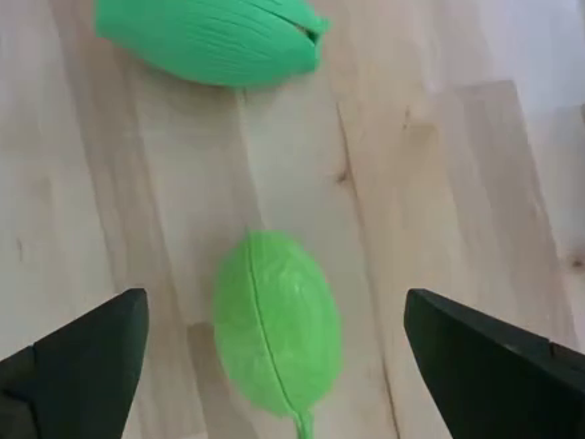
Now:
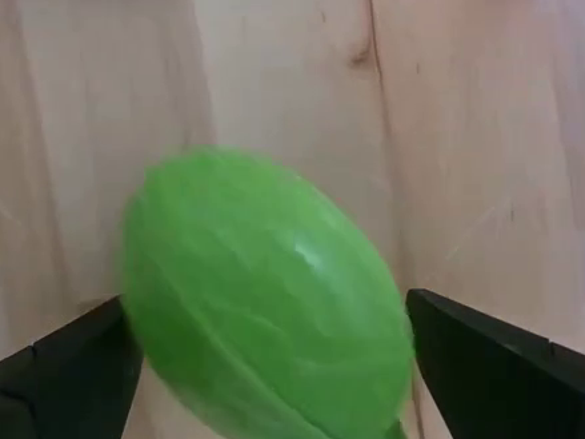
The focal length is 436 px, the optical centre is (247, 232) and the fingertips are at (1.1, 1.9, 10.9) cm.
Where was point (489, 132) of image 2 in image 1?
[416, 217]
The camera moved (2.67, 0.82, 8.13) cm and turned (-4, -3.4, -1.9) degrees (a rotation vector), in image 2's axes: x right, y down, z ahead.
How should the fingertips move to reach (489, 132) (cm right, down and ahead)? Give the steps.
In image 1: (416, 217)
Lens distortion: small
With the camera's turn undone = (416, 217) rotated by (4, 3.4, 1.9) degrees = (448, 192)
Shift in y = 192 - 132 = 60 px
Pixels from centre = 192 - 232 = -40 px
Depth = (focal length * move down - pixels from centre * move ahead) / shift = (436 * 0.82 - (-40) * 8.13) / 60 = (357.52 - (-325.2)) / 60 = 682.72 / 60 = 11.4 cm
Right of the camera = (x - centre x) * depth / focal length = (489 - 247) * 11.4 / 436 = 6.3 cm
Down from the camera = (y - centre y) * depth / focal length = (132 - 232) * 11.4 / 436 = -2.6 cm
Offset = (right, down, depth) - fingertips = (6.3, -2.6, 11.4) - (1.1, 1.9, 10.9) = (5.2, -4.5, 0.5) cm
Would closing now pinch that exact spot? no
